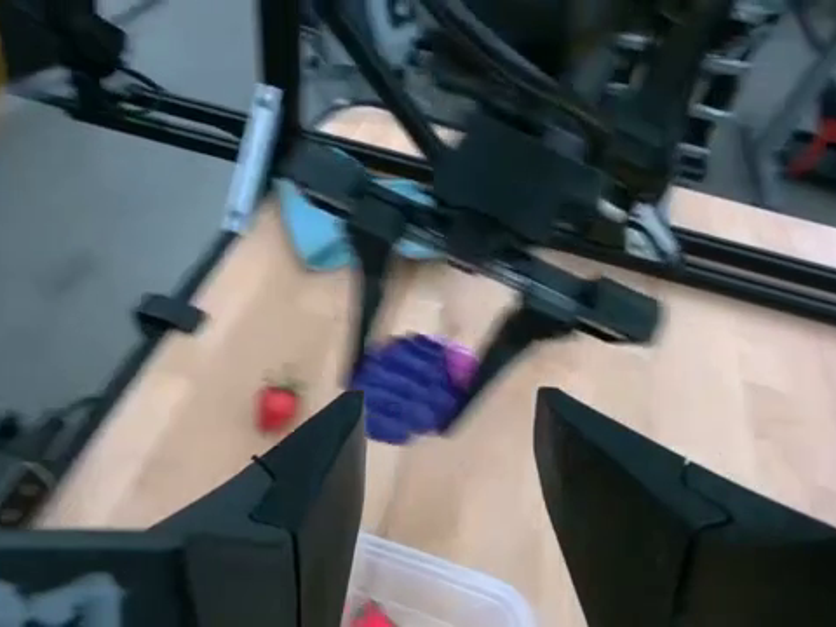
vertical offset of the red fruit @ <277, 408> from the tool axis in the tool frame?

16.2 centimetres down

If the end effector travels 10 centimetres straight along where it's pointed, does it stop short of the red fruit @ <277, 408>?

Yes

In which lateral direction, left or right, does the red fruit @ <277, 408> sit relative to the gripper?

Left

